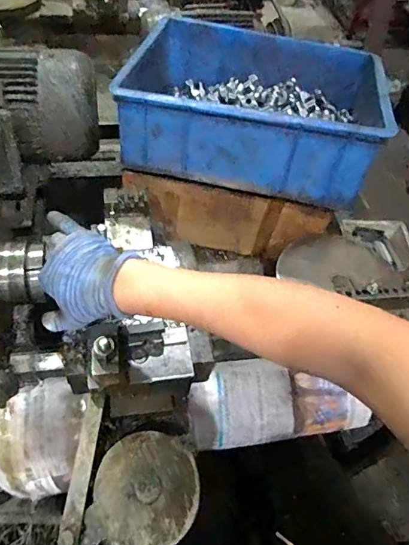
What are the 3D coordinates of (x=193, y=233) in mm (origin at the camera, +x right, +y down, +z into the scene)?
(-21, -75, 813)

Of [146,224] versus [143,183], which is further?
[143,183]

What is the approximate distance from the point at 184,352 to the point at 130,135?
0.349 m

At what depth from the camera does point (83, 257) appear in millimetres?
428

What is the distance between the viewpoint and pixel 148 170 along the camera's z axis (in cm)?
69.2

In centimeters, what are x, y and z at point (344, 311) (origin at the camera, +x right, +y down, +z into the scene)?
(10.3, 2.8, 33.5)

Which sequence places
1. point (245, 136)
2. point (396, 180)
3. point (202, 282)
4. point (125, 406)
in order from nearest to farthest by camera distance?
point (202, 282) → point (125, 406) → point (245, 136) → point (396, 180)

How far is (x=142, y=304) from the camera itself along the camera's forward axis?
0.397 m

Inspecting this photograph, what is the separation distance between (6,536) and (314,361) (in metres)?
1.111

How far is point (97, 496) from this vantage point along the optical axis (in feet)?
1.410

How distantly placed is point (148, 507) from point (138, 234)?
343 millimetres

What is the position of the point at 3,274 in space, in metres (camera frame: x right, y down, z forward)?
(-0.220, 0.002, 0.462)

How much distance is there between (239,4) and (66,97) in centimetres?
81.7

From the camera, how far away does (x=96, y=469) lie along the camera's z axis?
0.448 metres

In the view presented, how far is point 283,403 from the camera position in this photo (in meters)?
0.665

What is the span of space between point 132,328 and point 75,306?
0.078 m

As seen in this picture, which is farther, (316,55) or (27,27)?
(27,27)

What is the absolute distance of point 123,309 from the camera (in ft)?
1.324

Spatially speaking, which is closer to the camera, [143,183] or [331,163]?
[331,163]

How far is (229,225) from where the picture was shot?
2.531ft

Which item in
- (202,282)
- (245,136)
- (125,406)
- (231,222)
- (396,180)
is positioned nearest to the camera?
(202,282)

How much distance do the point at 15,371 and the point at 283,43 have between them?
0.695 meters

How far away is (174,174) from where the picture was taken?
69.0cm
